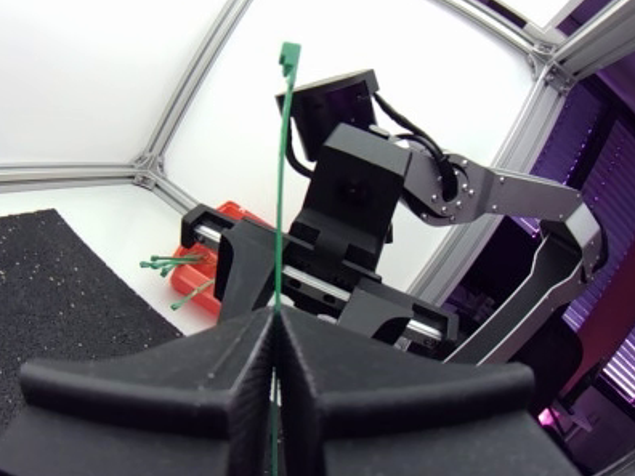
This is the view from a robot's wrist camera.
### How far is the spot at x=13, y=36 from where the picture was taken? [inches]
13.1 in

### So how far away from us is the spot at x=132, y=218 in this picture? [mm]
669 mm

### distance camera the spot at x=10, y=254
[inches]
13.8 in

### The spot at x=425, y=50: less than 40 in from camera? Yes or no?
Yes

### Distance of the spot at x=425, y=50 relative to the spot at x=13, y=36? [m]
0.788 m

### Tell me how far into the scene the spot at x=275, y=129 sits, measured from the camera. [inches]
31.3 in

